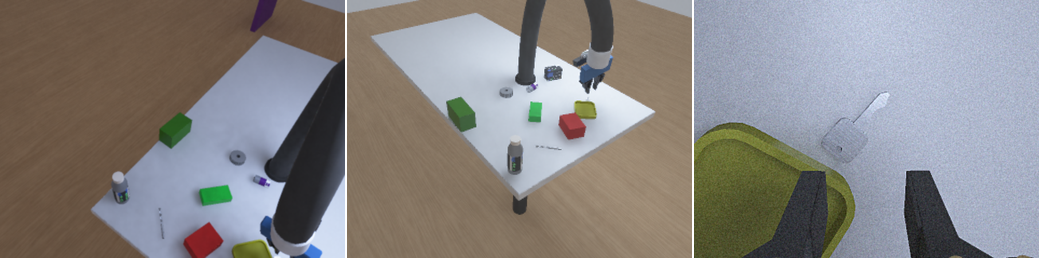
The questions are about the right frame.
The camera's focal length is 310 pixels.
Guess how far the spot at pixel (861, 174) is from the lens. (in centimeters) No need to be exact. approximately 17 cm
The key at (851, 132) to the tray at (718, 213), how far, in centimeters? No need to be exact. approximately 7 cm
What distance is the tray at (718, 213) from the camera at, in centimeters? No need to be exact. approximately 15 cm
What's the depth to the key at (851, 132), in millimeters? approximately 157 mm
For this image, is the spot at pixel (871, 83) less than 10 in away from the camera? yes
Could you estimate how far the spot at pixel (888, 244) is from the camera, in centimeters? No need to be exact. approximately 18 cm
